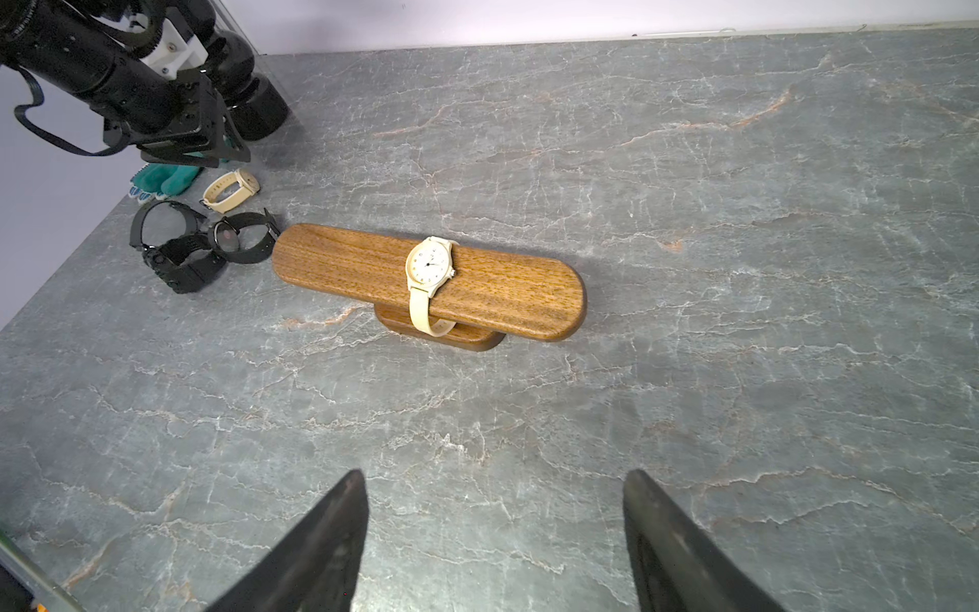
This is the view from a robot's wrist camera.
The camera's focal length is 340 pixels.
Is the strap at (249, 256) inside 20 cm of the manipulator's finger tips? no
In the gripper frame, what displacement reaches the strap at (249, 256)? 28.0 cm to the left / 4.7 cm down / 30.5 cm forward
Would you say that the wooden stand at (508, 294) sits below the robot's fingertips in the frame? no
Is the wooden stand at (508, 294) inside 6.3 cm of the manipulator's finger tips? no
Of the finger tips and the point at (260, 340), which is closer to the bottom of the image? the finger tips
